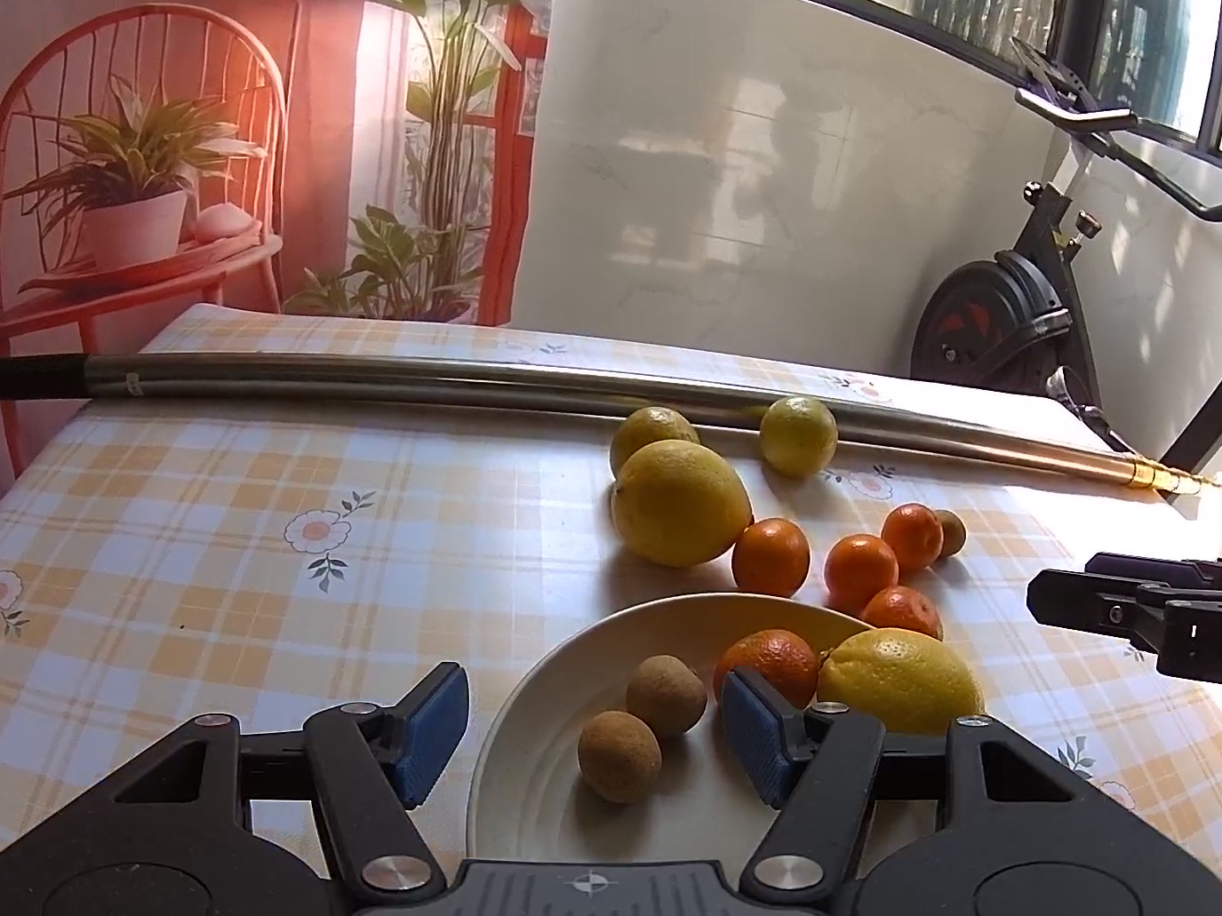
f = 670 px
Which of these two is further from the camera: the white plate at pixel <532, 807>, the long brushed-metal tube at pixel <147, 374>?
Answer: The long brushed-metal tube.
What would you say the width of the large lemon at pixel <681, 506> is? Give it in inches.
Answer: Approx. 2.3 in.
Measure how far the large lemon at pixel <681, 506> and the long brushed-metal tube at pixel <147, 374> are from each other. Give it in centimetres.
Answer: Approx. 33.7 cm.
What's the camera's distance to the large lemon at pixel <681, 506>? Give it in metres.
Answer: Approx. 0.277 m.
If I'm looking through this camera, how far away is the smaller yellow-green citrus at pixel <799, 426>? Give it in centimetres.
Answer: Approx. 36.8 cm.
